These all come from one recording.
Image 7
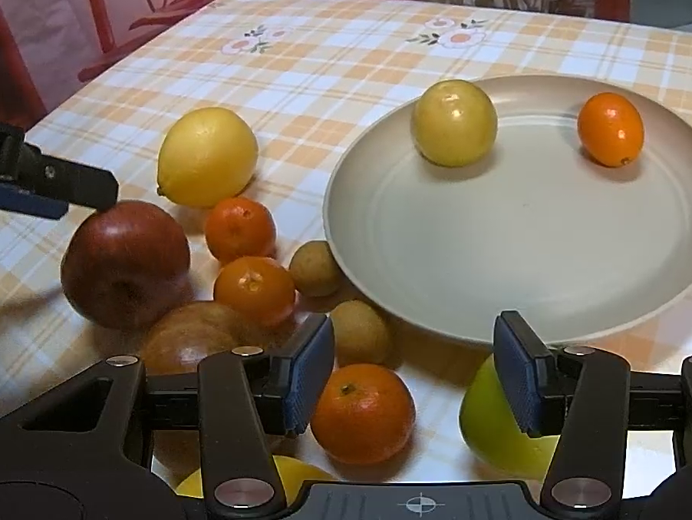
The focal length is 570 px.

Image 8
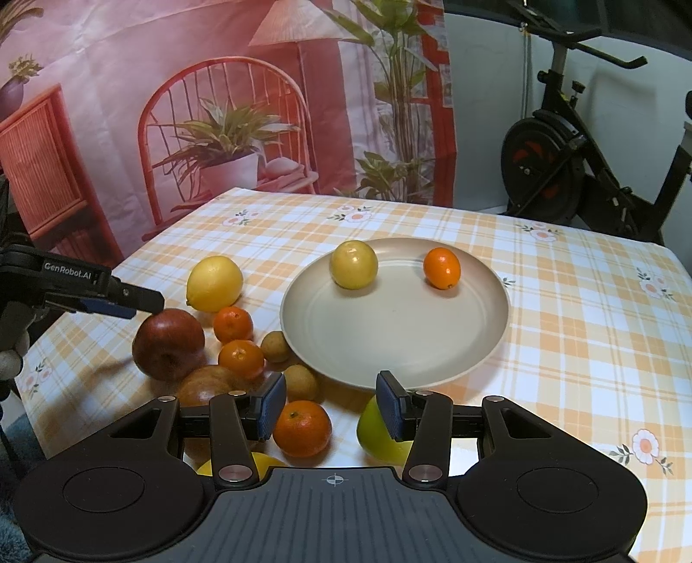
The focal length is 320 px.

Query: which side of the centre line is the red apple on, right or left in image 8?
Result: left
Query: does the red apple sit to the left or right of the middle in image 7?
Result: left
